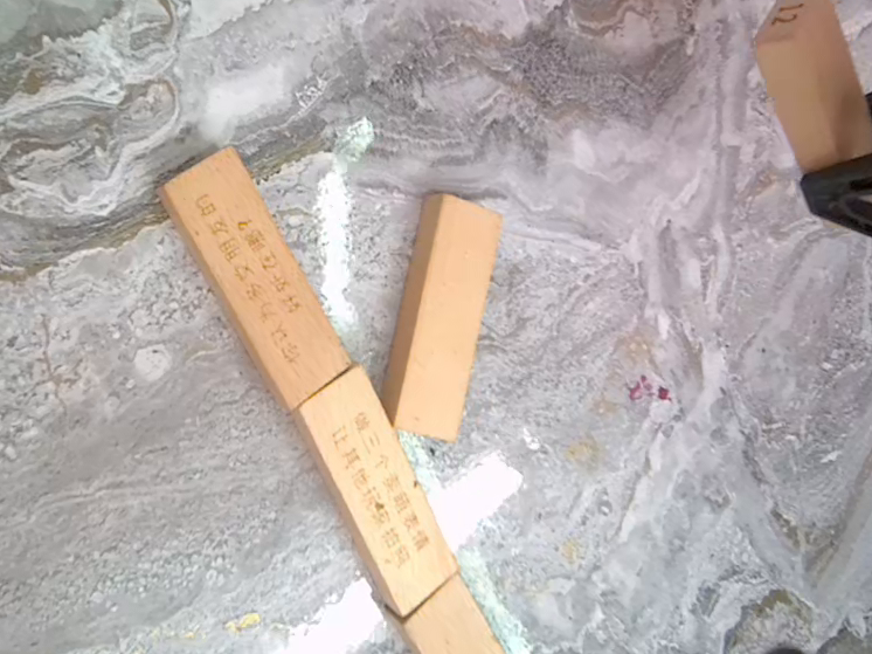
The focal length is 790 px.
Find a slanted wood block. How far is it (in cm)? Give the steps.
Pixel: (215, 205)
Opposite edges: (194, 166), (320, 389)
Size in the image = √((320 - 194)² + (389 - 166)²) = 256 px
Actual size ≈ 7.4 cm
Depth = focal length · actual size / size in the image = 790 · 7.4 / 256 = 22.8 cm
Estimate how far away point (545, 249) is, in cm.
29.8
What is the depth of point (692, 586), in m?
0.321
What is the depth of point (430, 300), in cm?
26.2
